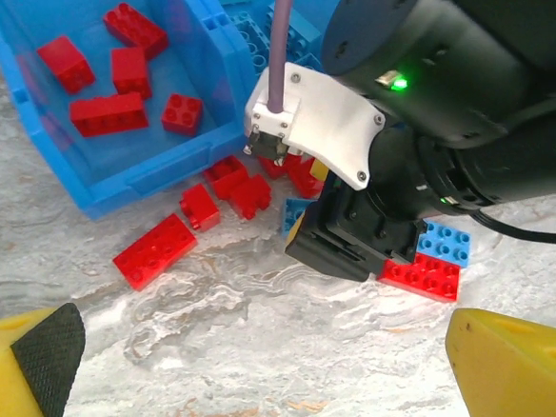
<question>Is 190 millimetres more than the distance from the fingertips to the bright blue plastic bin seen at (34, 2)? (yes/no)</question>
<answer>No.</answer>
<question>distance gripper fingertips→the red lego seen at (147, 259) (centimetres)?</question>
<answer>Approx. 23.0 centimetres.</answer>
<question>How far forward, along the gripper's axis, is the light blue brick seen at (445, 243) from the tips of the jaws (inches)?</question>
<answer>Approx. 8.2 inches.</answer>
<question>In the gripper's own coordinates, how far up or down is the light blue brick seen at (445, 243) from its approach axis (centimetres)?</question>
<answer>Down 11.3 centimetres.</answer>
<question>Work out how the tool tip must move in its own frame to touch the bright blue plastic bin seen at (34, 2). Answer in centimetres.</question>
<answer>Left 22.0 centimetres; up 8.1 centimetres; forward 33.0 centimetres.</answer>
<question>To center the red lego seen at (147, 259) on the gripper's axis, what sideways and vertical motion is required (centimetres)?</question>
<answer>Left 9.2 centimetres; down 11.1 centimetres.</answer>
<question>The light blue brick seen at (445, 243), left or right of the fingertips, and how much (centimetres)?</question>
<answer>Right 16.3 centimetres.</answer>
